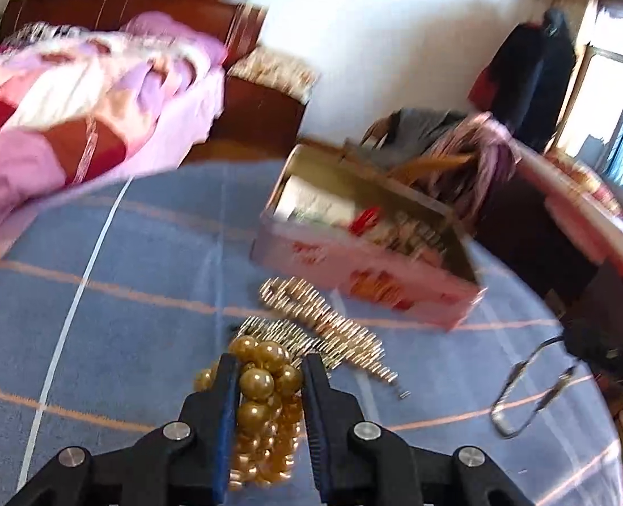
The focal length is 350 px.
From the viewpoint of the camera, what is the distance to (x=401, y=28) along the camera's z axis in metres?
2.080

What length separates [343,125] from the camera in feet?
8.164

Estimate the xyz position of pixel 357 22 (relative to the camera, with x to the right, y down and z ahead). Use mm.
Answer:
(375, -1615, 2050)

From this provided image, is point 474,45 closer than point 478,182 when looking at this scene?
No

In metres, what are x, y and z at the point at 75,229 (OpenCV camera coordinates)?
(-0.170, -0.020, 0.212)

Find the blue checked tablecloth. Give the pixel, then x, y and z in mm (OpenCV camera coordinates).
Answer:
[128, 326], at (-104, 42, 177)

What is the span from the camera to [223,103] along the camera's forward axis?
1.975 m

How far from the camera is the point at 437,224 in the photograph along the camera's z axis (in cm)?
40.0

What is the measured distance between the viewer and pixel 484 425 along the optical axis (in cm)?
21.3

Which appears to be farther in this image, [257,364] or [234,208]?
[234,208]

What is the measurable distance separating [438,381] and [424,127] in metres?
1.476

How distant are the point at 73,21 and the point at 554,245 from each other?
10.378ft

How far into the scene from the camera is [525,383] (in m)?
0.266

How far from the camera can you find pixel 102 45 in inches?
46.78

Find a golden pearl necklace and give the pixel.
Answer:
(264,405)

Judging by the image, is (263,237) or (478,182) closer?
(263,237)

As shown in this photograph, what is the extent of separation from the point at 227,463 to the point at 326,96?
2.569 metres

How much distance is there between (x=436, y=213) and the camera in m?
0.393

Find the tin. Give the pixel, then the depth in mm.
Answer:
(366, 247), 258 mm

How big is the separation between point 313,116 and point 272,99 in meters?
0.515
